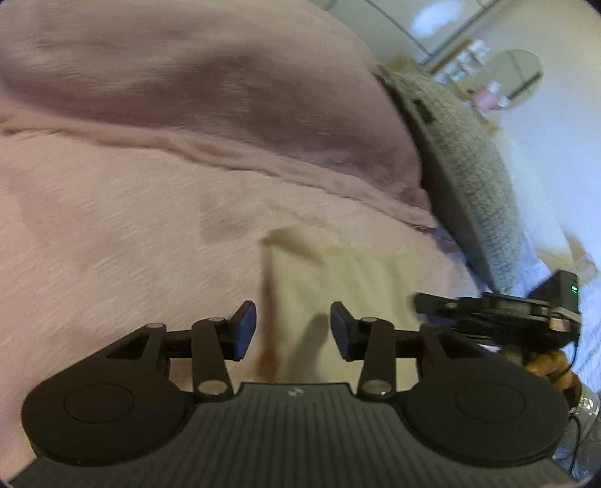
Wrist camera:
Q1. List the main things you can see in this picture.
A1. A pink bed covering, a pale beige cloth, pillows, a black gripper, and a second robot gripper at the right.

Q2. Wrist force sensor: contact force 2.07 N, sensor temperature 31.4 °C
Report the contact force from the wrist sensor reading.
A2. 2.07 N

Q3. which one closer to camera, the grey checked pillow at x=462, y=161 or the point at x=112, y=244?
A3. the point at x=112, y=244

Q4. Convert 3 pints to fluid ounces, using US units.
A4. 48 US fluid ounces

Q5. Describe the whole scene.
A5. A robot's black gripper is pointed at a bed with pink and mauve bedding, where a pale beige cloth lies crumpled. A grey patterned pillow rests toward the upper right, and another dark gripper reaches in from the right side. The background is blurry, with a pale wall and a round mirror-like object.

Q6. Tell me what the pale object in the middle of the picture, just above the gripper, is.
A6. A crumpled beige cloth

Q7. The spot at x=236, y=32 is how far from the camera? Use centimetres.
A7. 16.0 centimeters

